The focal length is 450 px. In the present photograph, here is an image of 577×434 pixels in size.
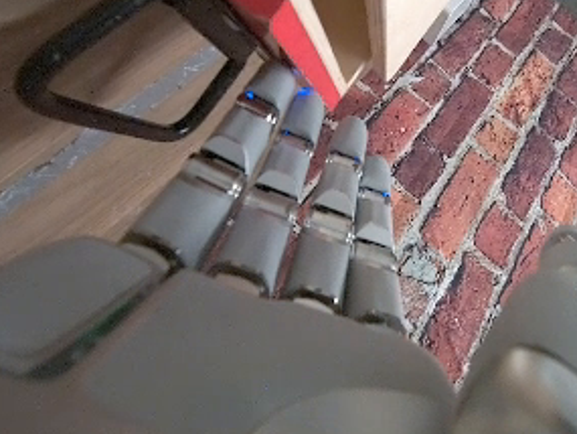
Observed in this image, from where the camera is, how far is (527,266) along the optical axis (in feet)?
1.93

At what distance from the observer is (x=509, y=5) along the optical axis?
80.9 centimetres

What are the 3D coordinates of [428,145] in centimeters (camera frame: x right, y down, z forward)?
(21.1, -10.0, 64.2)

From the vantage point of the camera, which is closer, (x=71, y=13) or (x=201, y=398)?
(x=201, y=398)

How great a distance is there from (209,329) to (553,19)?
1.01 metres

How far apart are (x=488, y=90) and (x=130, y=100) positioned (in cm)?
63.5

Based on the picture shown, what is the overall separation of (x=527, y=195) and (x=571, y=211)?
0.08m

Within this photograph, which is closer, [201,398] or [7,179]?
[201,398]

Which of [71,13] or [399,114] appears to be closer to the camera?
[71,13]

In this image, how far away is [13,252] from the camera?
0.28 m

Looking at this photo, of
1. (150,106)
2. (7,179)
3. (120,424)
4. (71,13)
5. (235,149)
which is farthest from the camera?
(150,106)

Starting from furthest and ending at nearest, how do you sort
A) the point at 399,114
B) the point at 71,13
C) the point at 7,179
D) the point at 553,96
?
1. the point at 553,96
2. the point at 399,114
3. the point at 7,179
4. the point at 71,13

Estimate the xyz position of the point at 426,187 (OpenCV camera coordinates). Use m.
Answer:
(0.196, -0.038, 0.608)

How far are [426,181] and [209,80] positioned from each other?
384 mm

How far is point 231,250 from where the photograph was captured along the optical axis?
0.10 meters

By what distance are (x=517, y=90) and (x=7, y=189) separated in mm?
747

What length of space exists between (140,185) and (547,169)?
24.36 inches

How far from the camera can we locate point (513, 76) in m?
0.74

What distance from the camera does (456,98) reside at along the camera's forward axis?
694mm

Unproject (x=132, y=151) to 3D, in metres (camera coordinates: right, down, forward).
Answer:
(-0.095, -0.040, 0.309)

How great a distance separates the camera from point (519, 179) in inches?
25.53

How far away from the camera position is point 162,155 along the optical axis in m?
0.34

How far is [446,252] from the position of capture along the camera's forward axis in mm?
570
